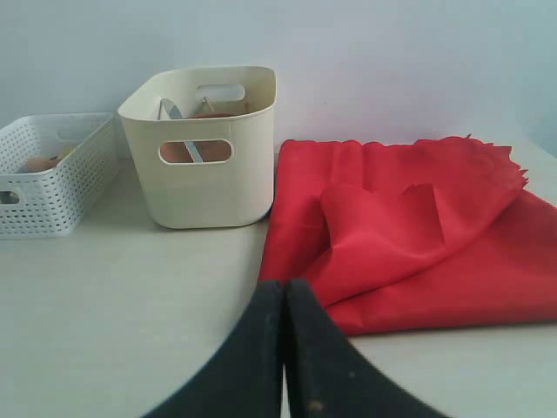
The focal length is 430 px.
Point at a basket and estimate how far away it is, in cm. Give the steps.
Position in the image: (229, 192)
Opposite edges: (131, 150), (272, 144)
Apparent size = √((272 - 131)² + (150 - 144)²) = 141 px
Actual size ≈ 15.6 cm
Depth = focal length · actual size / apparent size = 430 · 15.6 / 141 = 47.6 cm
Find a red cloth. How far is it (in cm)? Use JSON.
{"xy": [424, 234], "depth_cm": 43.8}
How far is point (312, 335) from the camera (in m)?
0.086
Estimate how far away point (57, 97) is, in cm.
68.0
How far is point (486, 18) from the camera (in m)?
0.612
